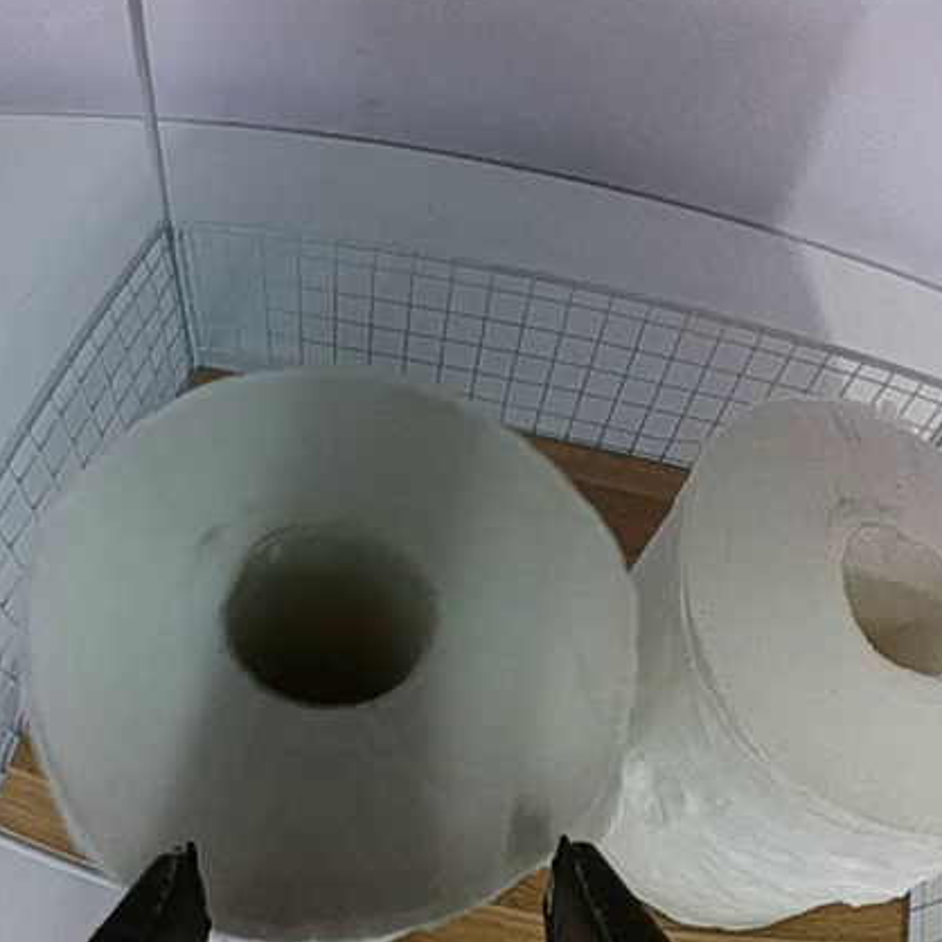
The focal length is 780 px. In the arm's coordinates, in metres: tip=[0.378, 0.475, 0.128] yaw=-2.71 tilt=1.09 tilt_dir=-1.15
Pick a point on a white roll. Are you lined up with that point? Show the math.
White roll: at (859, 704)
Spot straight below the gripper: (370, 899)
Gap right in the picture ~ 0.092 m
Gap up in the picture ~ 0.026 m
Picture right, in the arm's axes = (cos(yaw), sin(yaw)) = (cos(-2.71), sin(-2.71)) = (-0.908, -0.418)
Picture up, in the arm's axes = (-sin(yaw), cos(yaw)) = (0.418, -0.908)
Move = gap right * picture right + gap up * picture up = 0.092 * (-0.908, -0.418) + 0.026 * (0.418, -0.908) = (-0.073, -0.062) m
Goal = tip + move = (0.378, 0.475) + (-0.073, -0.062) = (0.305, 0.413) m
Length of the move = sqrt((-0.073)**2 + (-0.062)**2) = 0.096 m
Lined up (within 0.02 m)? 0.096 >= 0.02, so no
